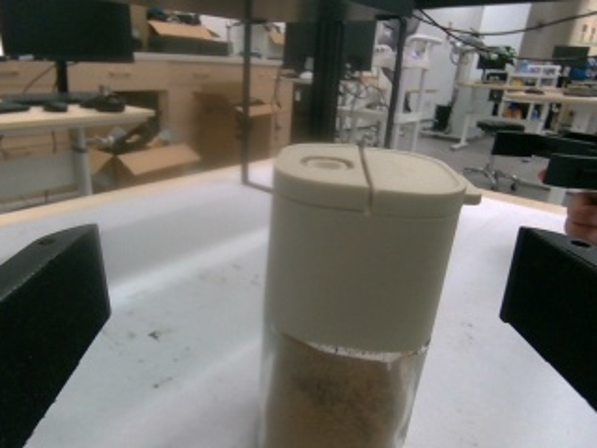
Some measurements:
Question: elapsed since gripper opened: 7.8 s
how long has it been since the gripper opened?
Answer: 7.8 s

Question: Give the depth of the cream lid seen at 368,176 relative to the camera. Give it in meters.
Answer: Maybe 0.123m.

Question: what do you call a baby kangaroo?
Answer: a joey

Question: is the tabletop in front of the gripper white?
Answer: yes, it's white

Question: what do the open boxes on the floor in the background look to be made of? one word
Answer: cardboard

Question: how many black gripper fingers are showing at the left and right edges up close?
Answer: two

